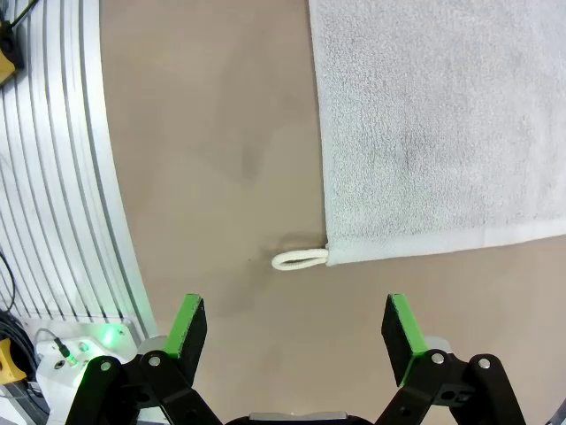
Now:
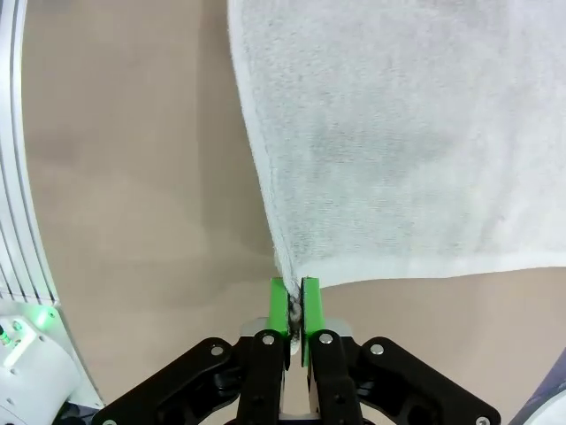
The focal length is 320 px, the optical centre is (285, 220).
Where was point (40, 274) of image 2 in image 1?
[108, 292]
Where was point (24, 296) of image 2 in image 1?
[90, 316]
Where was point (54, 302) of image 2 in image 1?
[123, 319]
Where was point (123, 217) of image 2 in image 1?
[225, 215]
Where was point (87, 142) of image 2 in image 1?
[186, 148]
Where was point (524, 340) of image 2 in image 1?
out of view
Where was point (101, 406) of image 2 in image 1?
hidden
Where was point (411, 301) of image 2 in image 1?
[482, 270]
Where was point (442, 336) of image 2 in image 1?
[509, 303]
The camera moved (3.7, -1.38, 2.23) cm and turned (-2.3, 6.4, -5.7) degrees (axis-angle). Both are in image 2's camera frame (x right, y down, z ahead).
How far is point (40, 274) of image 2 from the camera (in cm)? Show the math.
In image 1: (108, 292)
Lens distortion: too large to triangulate
Depth by eye ≈ 33.5 cm
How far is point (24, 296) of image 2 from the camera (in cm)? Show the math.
In image 1: (90, 316)
Lens distortion: too large to triangulate
Depth by eye ≈ 34.7 cm
